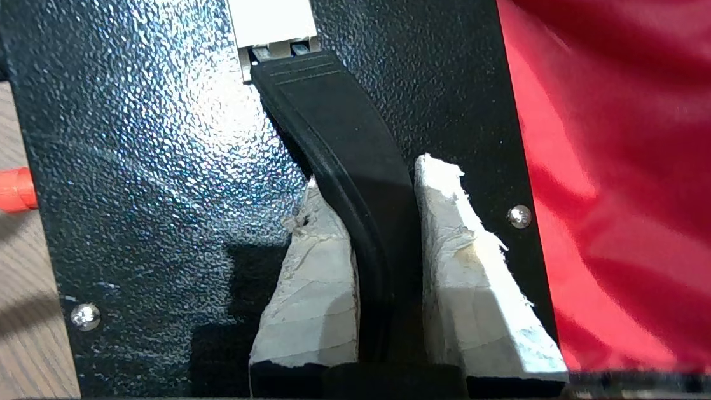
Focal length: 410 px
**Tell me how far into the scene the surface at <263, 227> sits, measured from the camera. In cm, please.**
around 14.8 cm

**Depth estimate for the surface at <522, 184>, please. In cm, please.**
around 16.5 cm

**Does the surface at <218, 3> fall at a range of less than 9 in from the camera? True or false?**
true

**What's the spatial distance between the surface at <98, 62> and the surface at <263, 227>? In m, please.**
around 0.081 m

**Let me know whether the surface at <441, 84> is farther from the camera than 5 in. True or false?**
true

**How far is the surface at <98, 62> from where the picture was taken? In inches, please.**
around 5.5 in

